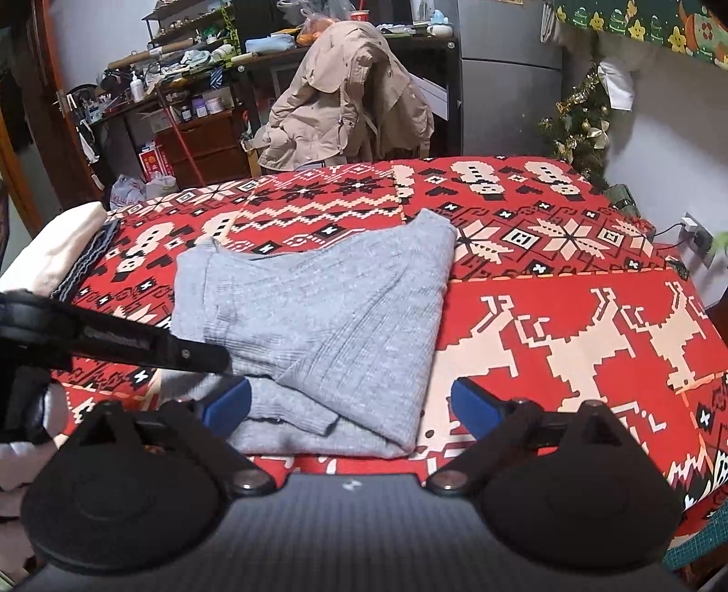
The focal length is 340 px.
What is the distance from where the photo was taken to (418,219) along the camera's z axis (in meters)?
0.338

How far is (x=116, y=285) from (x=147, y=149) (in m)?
1.876

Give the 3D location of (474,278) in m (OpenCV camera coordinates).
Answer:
(0.113, -0.018, 0.293)

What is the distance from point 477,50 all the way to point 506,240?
129.9cm

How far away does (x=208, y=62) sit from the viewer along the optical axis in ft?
4.311

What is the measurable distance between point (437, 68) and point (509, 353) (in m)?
1.526

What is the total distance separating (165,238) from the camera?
0.440m

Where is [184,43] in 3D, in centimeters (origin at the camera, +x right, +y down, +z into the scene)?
(-96.9, -148.7, 136.2)

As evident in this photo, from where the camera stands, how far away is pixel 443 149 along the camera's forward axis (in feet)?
5.064

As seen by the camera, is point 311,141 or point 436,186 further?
point 311,141

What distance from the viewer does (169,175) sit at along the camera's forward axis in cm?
172.9

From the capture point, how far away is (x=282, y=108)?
102.7 cm

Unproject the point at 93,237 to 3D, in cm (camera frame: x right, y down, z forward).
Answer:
(-41.4, -9.8, 42.1)

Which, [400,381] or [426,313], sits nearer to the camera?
[400,381]

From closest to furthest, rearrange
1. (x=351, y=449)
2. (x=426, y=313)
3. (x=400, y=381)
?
(x=351, y=449) < (x=400, y=381) < (x=426, y=313)

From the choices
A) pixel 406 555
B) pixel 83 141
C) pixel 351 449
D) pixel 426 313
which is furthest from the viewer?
pixel 83 141

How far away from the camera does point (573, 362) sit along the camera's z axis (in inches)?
8.26

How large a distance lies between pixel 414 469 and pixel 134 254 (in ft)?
1.514

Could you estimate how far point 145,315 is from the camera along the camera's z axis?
0.315 m

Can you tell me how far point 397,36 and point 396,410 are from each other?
1.480 m

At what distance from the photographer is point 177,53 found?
1.382 meters

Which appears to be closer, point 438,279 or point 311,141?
point 438,279

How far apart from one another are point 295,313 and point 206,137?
1.716 m
